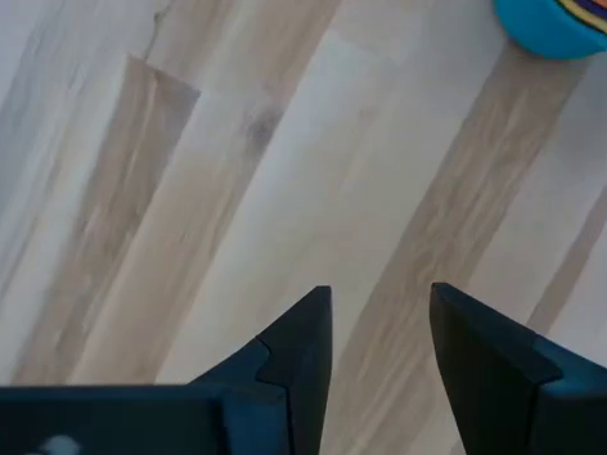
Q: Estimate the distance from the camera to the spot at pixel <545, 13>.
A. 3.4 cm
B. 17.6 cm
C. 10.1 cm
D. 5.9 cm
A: B
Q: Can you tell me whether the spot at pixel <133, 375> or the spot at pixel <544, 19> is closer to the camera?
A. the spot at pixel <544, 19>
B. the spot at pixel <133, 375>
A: A
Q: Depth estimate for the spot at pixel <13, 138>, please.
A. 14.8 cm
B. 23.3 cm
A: B
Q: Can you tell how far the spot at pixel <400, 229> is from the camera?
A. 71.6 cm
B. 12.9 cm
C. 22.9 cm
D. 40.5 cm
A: C
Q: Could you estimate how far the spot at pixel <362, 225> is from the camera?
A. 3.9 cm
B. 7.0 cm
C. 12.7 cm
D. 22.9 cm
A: D
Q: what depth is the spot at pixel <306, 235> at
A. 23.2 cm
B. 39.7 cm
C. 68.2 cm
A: A
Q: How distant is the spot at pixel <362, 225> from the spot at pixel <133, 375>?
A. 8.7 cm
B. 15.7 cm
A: B
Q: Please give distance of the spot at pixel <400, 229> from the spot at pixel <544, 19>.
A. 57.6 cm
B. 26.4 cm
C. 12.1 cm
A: C
